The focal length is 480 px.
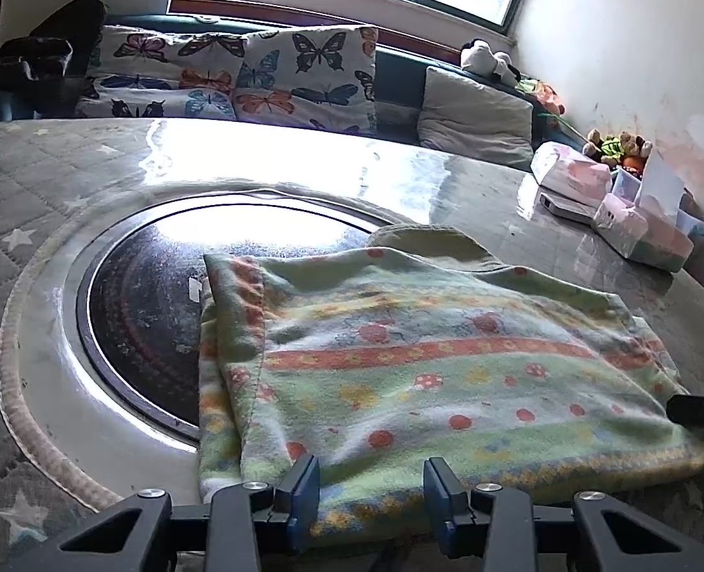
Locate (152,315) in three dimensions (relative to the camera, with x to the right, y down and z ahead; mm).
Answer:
(-106, 13, 235)

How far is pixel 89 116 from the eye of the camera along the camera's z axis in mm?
1404

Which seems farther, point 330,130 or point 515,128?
point 515,128

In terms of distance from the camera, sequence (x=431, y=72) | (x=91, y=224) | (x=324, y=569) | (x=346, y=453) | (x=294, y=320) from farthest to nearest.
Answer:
(x=431, y=72), (x=91, y=224), (x=294, y=320), (x=346, y=453), (x=324, y=569)

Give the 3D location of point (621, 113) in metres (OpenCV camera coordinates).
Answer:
(1.345, -0.930, 2.022)

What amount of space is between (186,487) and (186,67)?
179.5 cm

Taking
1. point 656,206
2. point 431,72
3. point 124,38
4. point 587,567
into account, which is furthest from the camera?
point 431,72

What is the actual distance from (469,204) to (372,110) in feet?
5.165

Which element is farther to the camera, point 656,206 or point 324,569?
point 656,206

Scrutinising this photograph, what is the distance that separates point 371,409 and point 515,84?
8.144 feet

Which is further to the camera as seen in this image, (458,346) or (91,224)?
(91,224)

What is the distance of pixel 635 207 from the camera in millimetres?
511

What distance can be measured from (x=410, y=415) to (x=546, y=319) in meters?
0.145

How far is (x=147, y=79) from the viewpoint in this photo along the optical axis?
1.540 metres

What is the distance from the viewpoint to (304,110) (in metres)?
1.773

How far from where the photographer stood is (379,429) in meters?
0.182

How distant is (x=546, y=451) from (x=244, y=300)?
0.158 metres

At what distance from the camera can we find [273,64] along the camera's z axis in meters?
1.714

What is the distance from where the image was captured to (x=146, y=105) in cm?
145.8

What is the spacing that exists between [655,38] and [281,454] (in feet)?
8.480

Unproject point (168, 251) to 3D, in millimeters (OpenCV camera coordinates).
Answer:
(-117, -24, 286)

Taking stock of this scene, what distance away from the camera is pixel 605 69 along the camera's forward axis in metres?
2.091

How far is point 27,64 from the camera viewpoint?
1.036m
